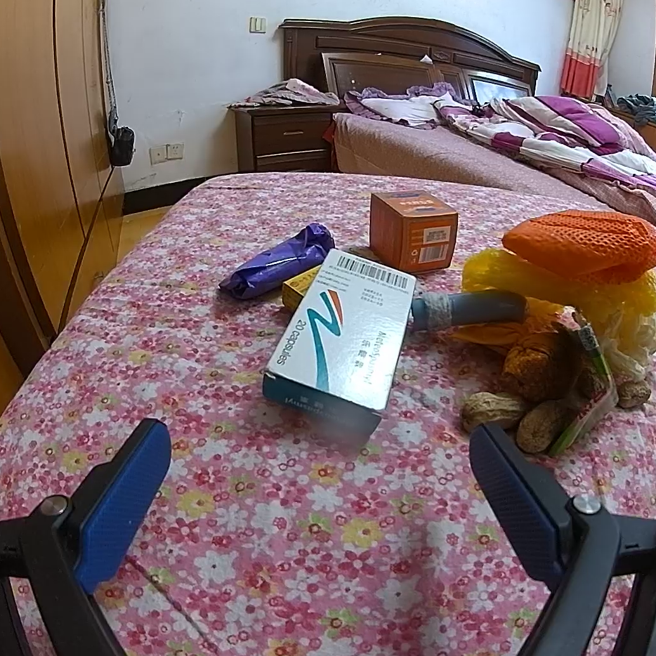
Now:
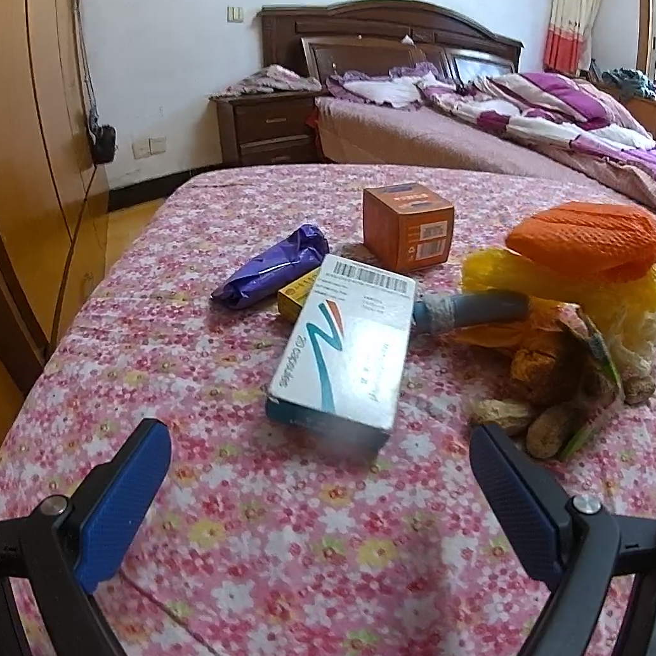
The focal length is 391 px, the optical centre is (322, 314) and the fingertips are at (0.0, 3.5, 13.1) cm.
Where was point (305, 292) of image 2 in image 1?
[308, 283]
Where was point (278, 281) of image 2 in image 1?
[283, 274]
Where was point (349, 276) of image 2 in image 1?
[352, 269]
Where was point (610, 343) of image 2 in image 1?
[605, 346]
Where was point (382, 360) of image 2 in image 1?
[378, 347]
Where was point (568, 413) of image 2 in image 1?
[560, 411]
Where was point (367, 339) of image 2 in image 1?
[364, 327]
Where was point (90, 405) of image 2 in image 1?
[93, 379]
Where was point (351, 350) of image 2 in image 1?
[348, 336]
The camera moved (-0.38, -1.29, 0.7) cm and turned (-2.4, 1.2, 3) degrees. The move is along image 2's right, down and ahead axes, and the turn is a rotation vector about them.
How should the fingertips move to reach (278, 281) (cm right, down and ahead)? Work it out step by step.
In image 1: (283, 274)
Lens distortion: small
Without the rotation = (283, 274) rotated by (2.4, -1.2, -3) degrees = (272, 260)
Shift in y = 260 - 281 = -21 px
Pixels from centre = 260 - 314 = -54 px
Depth = (focal length × move down - pixels from centre × move ahead) / shift = (391 × (-1.29) - (-54) × 0.7) / (-21) = (-504.39 - (-37.8)) / (-21) = -466.59 / (-21) = 22.2 cm
Right of the camera = (x - centre x) × depth / focal length = (278 - 322) × 22.2 / 391 = -2.5 cm
Down from the camera = (y - centre y) × depth / focal length = (281 - 314) × 22.2 / 391 = -1.9 cm
Offset = (right, down, depth) - fingertips = (-2.5, -1.9, 22.2) - (0.0, 3.5, 13.1) = (-2.5, -5.4, 9.1) cm
Between the fingers? no
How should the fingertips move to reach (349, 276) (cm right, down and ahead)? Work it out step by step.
In image 1: (352, 269)
Lens distortion: small
Without the rotation = (352, 269) rotated by (2.4, -1.2, -3) degrees = (341, 251)
Shift in y = 251 - 276 = -25 px
Pixels from centre = 251 - 314 = -63 px
Depth = (focal length × move down - pixels from centre × move ahead) / shift = (391 × (-1.29) - (-63) × 0.7) / (-25) = (-504.39 - (-44.1)) / (-25) = -460.29 / (-25) = 18.4 cm
Right of the camera = (x - centre x) × depth / focal length = (349 - 322) × 18.4 / 391 = 1.3 cm
Down from the camera = (y - centre y) × depth / focal length = (276 - 314) × 18.4 / 391 = -1.8 cm
Offset = (right, down, depth) - fingertips = (1.3, -1.8, 18.4) - (0.0, 3.5, 13.1) = (1.3, -5.3, 5.3) cm
Between the fingers? no
